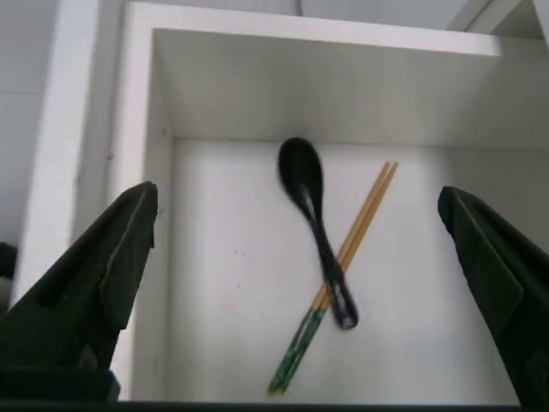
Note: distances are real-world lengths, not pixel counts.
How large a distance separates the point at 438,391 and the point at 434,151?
0.716 feet

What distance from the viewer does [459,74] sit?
27.0cm

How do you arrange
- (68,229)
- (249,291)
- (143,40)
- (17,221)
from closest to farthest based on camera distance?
1. (68,229)
2. (143,40)
3. (249,291)
4. (17,221)

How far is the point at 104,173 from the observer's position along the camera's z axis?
188mm

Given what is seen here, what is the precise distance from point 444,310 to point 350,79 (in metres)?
0.211

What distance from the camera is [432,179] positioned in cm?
36.2

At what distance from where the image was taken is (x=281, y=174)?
0.337 meters

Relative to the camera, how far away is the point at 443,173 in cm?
36.5

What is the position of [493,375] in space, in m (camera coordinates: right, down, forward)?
(0.182, 0.141, 0.307)

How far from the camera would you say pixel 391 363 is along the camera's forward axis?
11.77 inches

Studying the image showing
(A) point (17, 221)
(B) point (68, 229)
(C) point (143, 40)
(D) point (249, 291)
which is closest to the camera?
(B) point (68, 229)

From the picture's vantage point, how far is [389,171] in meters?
0.359

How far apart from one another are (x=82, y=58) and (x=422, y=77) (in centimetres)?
22.4

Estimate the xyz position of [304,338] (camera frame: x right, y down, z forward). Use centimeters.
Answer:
(2.4, 10.6, 30.0)

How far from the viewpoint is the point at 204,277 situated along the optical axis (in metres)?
0.311

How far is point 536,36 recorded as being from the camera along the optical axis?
0.260 meters

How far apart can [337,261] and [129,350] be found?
192 mm

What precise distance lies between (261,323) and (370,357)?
0.091 m

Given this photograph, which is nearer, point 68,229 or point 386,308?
point 68,229

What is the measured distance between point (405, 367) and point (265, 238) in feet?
0.505

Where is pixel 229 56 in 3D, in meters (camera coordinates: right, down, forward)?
(-0.030, -0.100, 0.247)

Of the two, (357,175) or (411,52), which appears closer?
(411,52)

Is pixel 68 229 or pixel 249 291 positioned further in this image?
pixel 249 291
